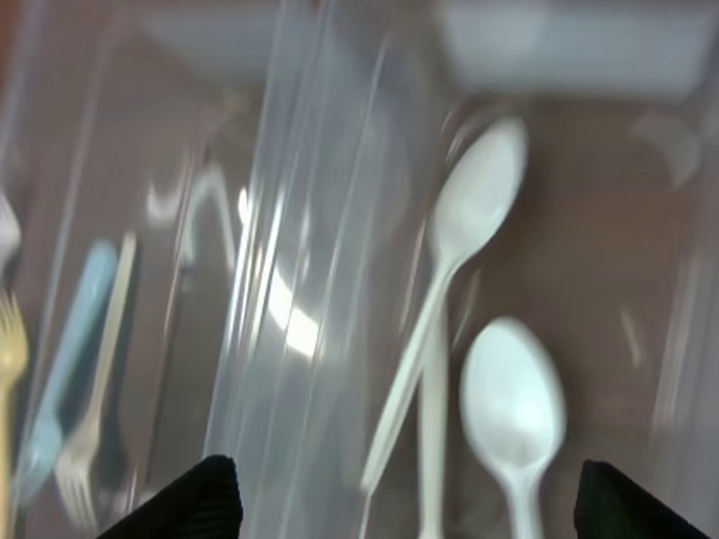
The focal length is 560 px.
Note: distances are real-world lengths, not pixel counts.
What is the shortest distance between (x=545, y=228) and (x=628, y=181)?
0.038 meters

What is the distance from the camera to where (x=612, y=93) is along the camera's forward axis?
0.227m

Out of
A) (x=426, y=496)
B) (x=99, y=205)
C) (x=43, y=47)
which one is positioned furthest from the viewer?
(x=43, y=47)

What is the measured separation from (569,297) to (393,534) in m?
0.129

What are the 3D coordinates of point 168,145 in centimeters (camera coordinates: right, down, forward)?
(-10.9, -7.1, 33.2)

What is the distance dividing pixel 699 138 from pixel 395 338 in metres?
0.151

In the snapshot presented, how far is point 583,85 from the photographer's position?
0.764ft

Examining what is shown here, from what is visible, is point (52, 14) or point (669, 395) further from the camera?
point (52, 14)

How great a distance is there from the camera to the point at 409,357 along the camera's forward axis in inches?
9.87

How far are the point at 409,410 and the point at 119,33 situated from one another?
0.293 metres

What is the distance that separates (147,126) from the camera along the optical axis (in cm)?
34.1

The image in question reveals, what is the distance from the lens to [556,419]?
0.213 meters

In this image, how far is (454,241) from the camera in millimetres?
244

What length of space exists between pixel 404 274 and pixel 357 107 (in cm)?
8.8

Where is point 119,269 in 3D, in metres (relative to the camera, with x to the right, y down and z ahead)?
(-0.137, 0.000, 0.335)

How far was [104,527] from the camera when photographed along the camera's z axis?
1.036 feet

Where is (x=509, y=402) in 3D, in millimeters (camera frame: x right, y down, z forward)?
(61, 54, 221)

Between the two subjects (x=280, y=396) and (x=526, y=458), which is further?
(x=280, y=396)

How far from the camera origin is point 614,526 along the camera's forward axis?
7.4 centimetres

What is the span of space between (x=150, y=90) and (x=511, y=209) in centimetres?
23.0

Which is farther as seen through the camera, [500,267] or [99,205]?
[99,205]

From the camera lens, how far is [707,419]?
0.197 m

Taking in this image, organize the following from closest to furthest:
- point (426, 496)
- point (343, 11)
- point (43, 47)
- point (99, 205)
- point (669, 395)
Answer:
point (669, 395), point (426, 496), point (343, 11), point (99, 205), point (43, 47)
